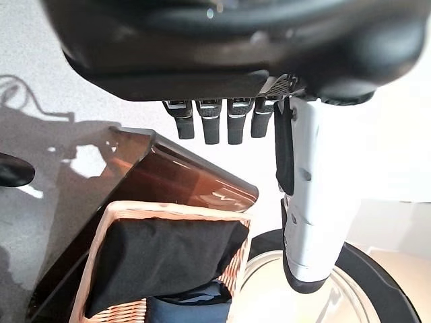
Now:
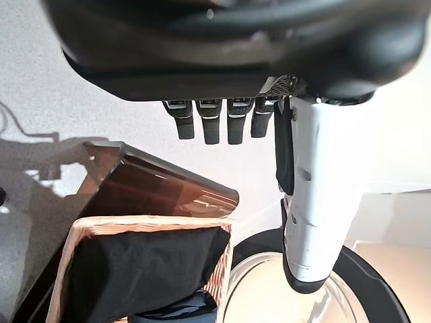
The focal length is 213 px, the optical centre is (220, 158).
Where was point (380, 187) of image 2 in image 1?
[399, 194]
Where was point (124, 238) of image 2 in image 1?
[151, 224]
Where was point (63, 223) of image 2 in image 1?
[86, 202]
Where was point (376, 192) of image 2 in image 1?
[395, 200]
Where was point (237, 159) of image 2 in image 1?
[254, 154]
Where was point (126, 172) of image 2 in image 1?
[152, 160]
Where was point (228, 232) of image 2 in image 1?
[247, 227]
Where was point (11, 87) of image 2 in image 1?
[45, 68]
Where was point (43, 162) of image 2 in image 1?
[71, 143]
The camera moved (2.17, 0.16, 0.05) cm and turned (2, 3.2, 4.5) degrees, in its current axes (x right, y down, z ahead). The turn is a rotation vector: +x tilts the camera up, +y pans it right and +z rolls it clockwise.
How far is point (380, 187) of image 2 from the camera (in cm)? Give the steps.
Same point in image 1: (399, 194)
Lens distortion: small
Corrected for the turn = (399, 194) rotated by (-2, -3.2, -4.5) degrees = (383, 187)
Parallax in x = 383 - 380 = 3 px, too small to triangulate
Estimated depth ≈ 126.5 cm
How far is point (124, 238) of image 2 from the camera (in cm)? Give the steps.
Same point in image 1: (151, 224)
Lens distortion: small
Corrected for the turn = (151, 224) rotated by (-2, -3.2, -4.5) degrees = (143, 239)
Parallax in x = 143 - 124 = 19 px
Pixels from centre = 143 - 220 = -77 px
Depth = (focal length * move right - pixels from centre * move ahead) / parallax = (213 * 2.17 - (-77) * 0.05) / 19 = (462.21 - (-3.85)) / 19 = 466.06 / 19 = 24.5 cm
